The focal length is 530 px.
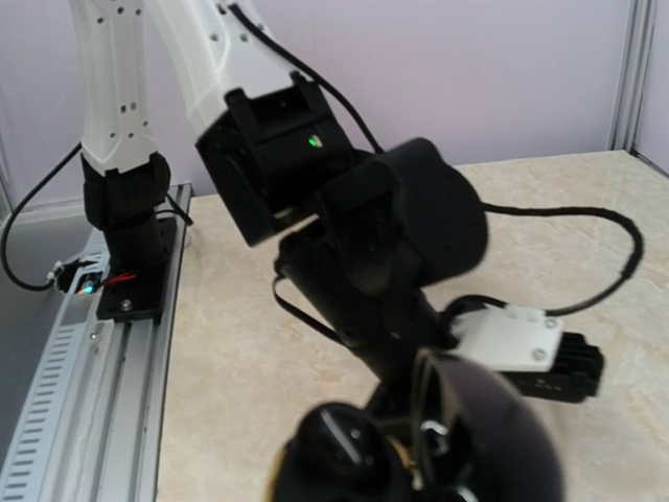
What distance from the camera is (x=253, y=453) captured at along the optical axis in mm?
380

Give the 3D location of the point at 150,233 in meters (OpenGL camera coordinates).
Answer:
(-0.198, 0.019, -0.572)

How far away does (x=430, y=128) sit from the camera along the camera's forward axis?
81.8 cm

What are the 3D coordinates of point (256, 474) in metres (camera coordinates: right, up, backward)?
(-0.052, -0.160, -0.365)

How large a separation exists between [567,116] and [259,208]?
0.737m

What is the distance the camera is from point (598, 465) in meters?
0.346

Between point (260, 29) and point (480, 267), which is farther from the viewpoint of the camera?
point (480, 267)

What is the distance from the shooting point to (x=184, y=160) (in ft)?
2.566

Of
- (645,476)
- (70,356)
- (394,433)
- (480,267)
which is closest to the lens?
(394,433)

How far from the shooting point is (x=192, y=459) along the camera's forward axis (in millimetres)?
377

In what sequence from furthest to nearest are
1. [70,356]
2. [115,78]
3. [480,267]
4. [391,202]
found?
[480,267], [70,356], [115,78], [391,202]

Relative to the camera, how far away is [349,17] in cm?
70.8

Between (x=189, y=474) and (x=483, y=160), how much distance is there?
0.689 meters

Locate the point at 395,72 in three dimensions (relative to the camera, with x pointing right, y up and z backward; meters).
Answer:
(0.098, 0.263, -0.762)

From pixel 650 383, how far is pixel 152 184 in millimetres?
504

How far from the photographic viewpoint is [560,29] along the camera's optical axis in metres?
0.762

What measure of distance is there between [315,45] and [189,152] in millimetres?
242

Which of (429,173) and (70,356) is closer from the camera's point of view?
(429,173)

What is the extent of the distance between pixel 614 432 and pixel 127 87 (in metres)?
0.495

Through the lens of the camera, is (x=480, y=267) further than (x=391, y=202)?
Yes

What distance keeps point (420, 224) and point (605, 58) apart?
2.494ft

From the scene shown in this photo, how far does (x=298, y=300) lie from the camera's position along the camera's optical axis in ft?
1.757

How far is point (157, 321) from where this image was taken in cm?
52.1
